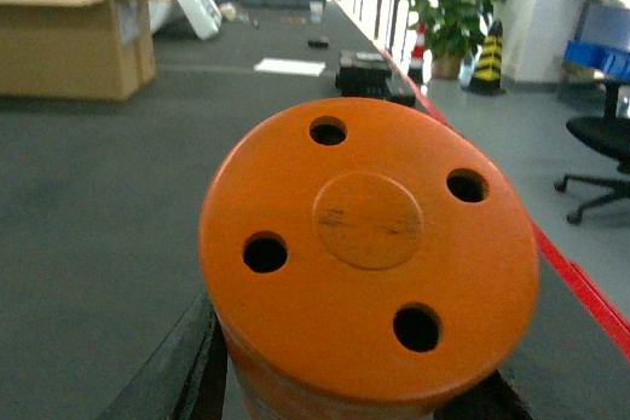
What width must the gripper clear to close on the orange cap? Don't use digits.

forty-six millimetres

